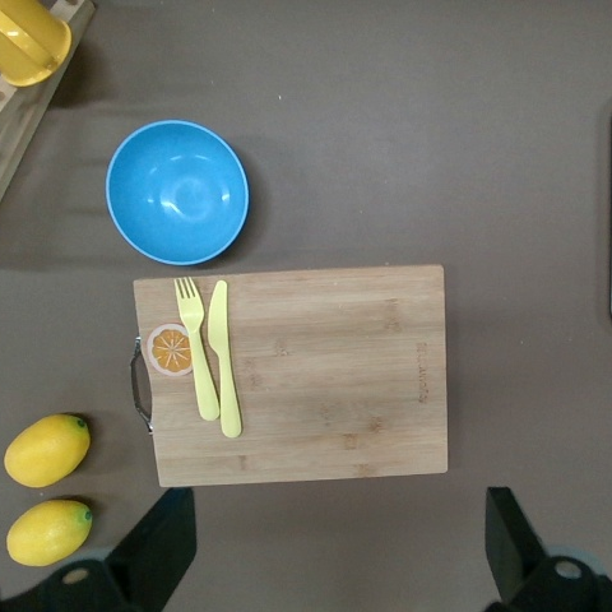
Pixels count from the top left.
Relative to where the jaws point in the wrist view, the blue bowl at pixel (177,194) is 15.2 centimeters up.
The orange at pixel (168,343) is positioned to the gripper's left.
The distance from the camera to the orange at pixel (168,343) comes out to 52.7 centimeters.
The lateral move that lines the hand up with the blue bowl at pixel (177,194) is 18.9 centimeters to the left.
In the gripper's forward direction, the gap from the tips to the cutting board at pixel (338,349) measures 37.2 centimeters.
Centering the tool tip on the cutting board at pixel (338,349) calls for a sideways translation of 2.7 centimeters to the left.
